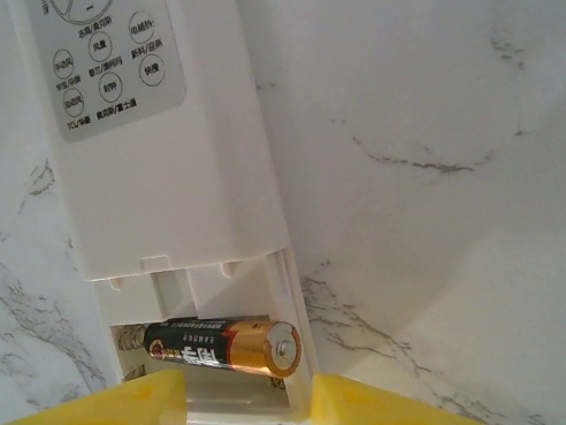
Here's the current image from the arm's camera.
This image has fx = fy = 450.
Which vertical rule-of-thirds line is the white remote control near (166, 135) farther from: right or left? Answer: Right.
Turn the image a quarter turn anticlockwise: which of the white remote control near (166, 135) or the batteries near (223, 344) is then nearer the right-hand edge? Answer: The batteries.
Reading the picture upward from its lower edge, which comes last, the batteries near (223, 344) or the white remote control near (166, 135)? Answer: The white remote control.
